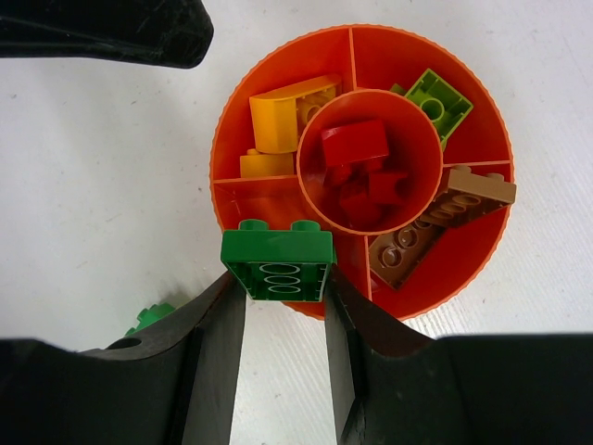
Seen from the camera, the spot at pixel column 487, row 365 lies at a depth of 3.2 centimeters.
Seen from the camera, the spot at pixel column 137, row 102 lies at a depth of 27.9 centimeters.
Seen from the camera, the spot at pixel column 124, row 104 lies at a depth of 27.9 centimeters.
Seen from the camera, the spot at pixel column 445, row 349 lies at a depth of 3.4 centimeters.
